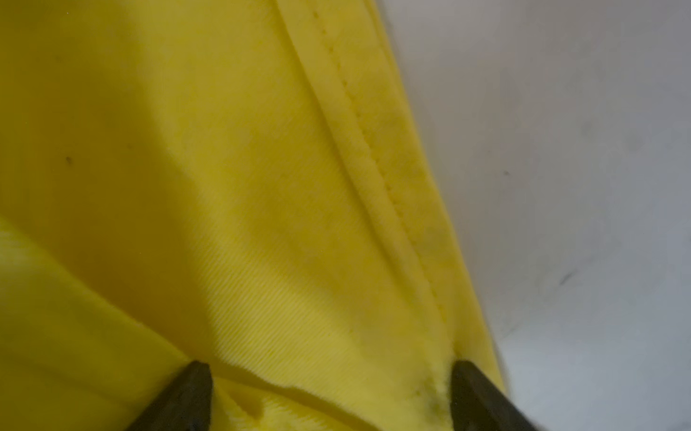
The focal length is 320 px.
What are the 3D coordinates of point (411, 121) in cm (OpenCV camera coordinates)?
(1.7, -2.3, 8.4)

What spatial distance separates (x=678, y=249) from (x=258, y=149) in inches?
4.89

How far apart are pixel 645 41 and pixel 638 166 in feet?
0.10

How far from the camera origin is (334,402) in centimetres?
10.1

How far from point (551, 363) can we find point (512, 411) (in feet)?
0.15

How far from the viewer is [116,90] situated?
0.08 metres

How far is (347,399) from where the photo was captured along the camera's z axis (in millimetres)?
101

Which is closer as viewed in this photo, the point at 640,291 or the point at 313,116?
the point at 313,116

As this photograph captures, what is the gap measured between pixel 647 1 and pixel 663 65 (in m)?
0.02

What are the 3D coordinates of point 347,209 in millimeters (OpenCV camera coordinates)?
(0, -2, 88)

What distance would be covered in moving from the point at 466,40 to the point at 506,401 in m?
0.08

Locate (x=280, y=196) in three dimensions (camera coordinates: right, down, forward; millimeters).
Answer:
(-18, -5, 86)

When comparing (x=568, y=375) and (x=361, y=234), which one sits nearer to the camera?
(x=361, y=234)

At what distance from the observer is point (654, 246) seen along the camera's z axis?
9.8cm

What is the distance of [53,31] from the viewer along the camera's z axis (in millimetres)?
73

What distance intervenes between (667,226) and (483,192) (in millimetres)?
54

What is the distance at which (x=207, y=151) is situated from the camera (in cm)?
8.2

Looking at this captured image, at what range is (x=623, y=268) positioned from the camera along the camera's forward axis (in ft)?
0.33

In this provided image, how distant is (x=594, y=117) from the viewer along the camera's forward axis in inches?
3.41

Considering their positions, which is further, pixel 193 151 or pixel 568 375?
pixel 568 375

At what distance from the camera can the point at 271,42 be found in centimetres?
7.7
